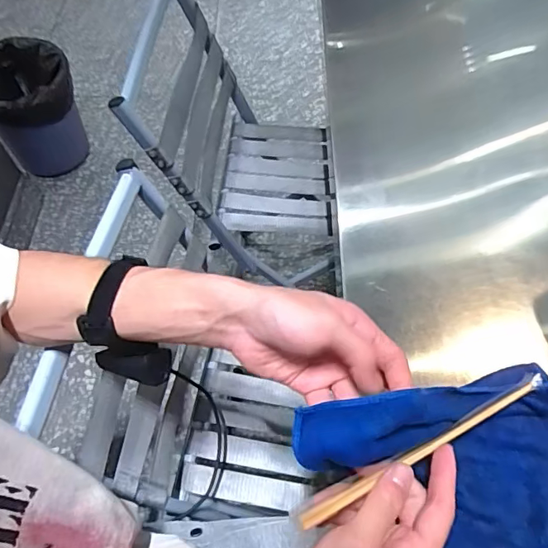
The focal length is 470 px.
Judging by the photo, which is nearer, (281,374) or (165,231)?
(281,374)

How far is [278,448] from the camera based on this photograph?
0.645m

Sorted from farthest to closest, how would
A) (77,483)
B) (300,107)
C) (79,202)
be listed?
(300,107)
(79,202)
(77,483)

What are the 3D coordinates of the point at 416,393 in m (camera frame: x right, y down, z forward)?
(0.099, 0.083, 0.323)

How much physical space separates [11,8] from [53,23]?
193 millimetres

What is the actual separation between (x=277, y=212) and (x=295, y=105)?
2.611ft

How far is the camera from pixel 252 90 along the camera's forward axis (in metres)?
1.592

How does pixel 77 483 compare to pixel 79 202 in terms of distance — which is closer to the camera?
pixel 77 483

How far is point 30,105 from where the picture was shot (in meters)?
1.149

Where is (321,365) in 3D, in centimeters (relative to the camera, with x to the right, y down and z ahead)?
(3.7, 7.1, 36.3)

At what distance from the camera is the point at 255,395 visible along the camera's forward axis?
685mm

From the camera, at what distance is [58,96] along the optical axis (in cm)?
118.1

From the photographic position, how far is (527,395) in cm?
40.7

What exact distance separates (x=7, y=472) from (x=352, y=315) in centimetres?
26.8

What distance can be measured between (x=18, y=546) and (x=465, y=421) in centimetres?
34.3

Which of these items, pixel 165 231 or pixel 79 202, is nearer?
pixel 165 231

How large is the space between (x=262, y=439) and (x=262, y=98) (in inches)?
47.21

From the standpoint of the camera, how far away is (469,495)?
37.1 cm

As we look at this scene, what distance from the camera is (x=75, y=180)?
1.364 metres

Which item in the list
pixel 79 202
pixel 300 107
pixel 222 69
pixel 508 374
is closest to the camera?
pixel 508 374

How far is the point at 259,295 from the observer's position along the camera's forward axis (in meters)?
0.341

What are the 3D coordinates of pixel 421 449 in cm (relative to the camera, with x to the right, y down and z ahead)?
(10.9, 12.9, 34.1)

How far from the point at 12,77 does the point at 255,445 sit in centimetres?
116.1
